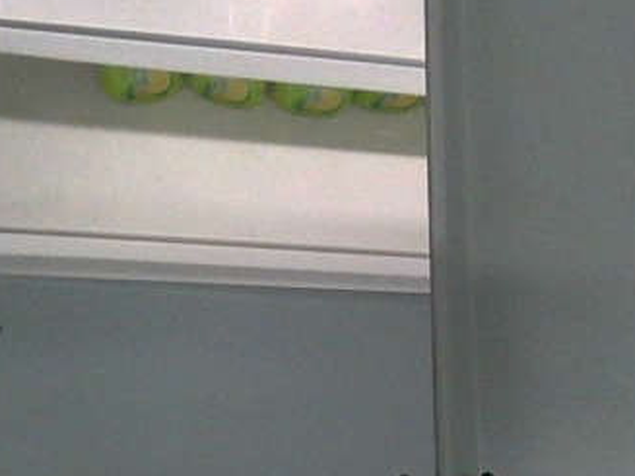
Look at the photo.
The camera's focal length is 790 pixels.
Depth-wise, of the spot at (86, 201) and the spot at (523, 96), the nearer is the spot at (523, 96).
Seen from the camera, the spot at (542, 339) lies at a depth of 11.2cm.
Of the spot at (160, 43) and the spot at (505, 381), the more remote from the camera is the spot at (160, 43).
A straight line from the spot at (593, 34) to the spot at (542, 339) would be 5.6cm long.
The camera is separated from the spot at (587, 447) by 10.7cm.
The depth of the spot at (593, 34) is 13.5cm.
